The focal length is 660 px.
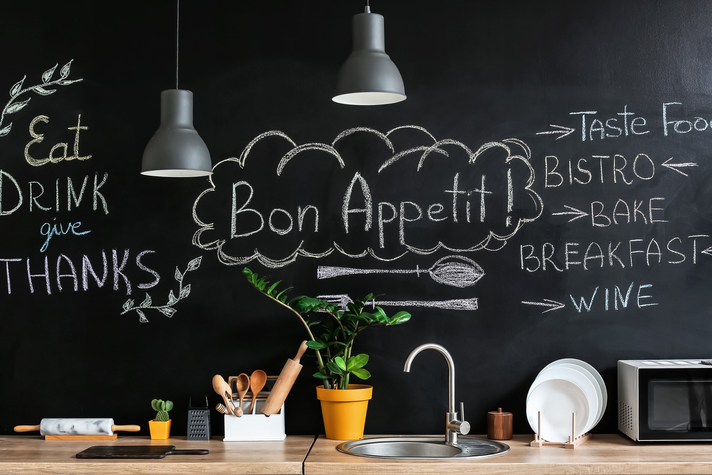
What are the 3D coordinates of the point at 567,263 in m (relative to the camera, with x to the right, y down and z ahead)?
(0.84, 0.10, 2.62)

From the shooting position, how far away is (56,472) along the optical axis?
2.10 metres

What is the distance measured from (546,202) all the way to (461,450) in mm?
1020

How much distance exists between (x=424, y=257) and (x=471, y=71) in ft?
2.55

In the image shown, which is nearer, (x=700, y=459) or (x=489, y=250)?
(x=700, y=459)

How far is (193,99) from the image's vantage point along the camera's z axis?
271 cm

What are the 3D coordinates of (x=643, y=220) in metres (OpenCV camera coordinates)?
(1.14, -0.07, 2.62)

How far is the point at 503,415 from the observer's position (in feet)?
8.08

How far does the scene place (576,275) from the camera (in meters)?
2.62

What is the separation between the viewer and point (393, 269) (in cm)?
264

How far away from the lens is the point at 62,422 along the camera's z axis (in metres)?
2.51

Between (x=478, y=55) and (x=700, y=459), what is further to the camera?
(x=478, y=55)

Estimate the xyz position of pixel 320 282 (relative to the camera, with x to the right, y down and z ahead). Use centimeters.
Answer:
(-14, 18, 265)

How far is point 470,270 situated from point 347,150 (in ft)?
2.27

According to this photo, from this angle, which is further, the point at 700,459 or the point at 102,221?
the point at 102,221

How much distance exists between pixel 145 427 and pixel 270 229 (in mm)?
927

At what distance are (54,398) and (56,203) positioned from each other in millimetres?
785

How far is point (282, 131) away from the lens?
106 inches

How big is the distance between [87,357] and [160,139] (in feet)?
3.28

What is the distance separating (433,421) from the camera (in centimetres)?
260

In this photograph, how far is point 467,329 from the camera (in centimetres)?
262
